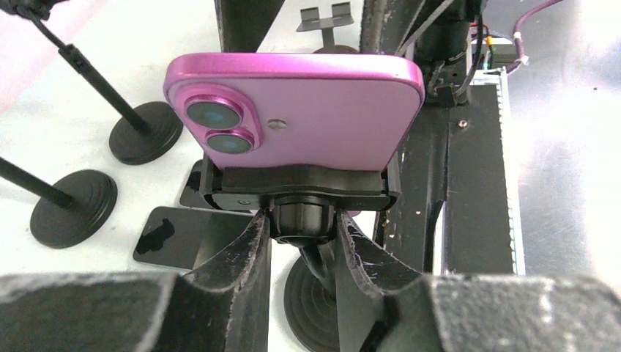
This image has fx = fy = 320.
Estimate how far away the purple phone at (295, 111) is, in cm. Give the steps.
True span ≈ 6.8 cm
Opposite edges: (175, 110), (416, 113)
Span in pixels = √((416 − 175)² + (113 − 110)²) = 241 px
Depth = focal length × true span / span in pixels = 320 × 6.8 / 241 = 9.0 cm
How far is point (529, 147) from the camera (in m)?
0.35
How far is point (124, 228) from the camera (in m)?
0.40
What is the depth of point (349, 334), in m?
0.08
